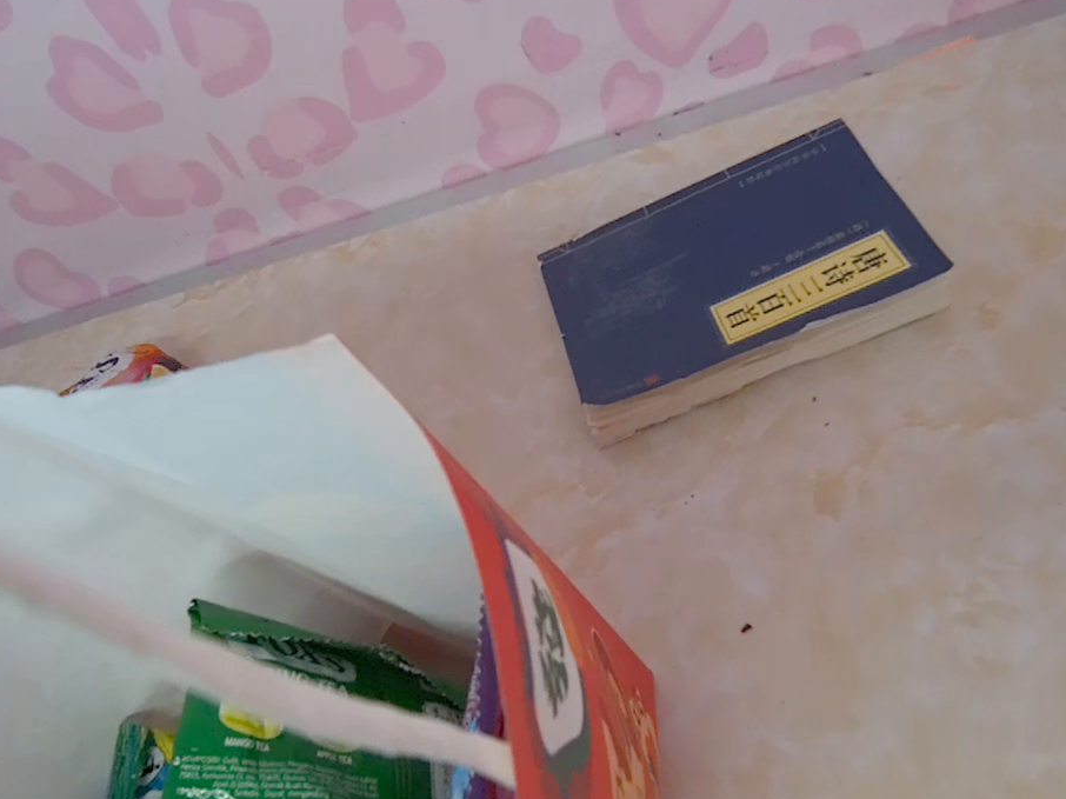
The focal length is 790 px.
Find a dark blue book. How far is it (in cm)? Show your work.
Position in the image: (787, 259)
Opposite edges: (564, 345), (907, 207)
Size in pixels = sqrt((907 - 564)**2 + (345 - 207)**2) = 370 px
Physical size ~ 18.5 cm
Distance from the camera = focal length * physical size / size in pixels = 790 * 18.5 / 370 = 39.5 cm
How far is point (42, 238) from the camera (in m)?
0.582
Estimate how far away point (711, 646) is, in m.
0.354
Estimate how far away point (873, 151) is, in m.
0.440
